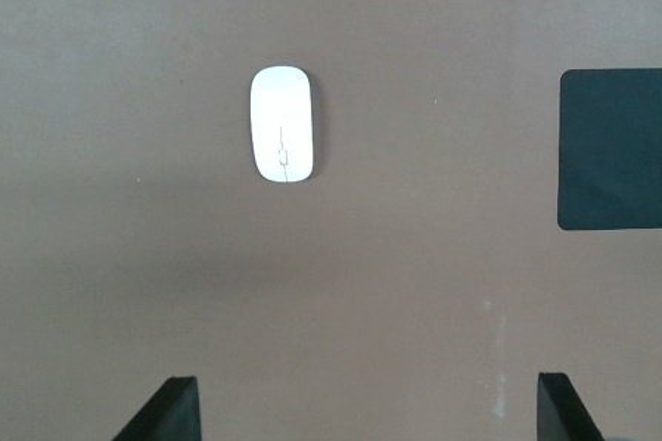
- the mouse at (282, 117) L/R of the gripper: Left.
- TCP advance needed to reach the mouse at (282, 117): 16 inches.
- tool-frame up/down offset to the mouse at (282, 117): 3 inches up.
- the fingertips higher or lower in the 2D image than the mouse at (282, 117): Lower.
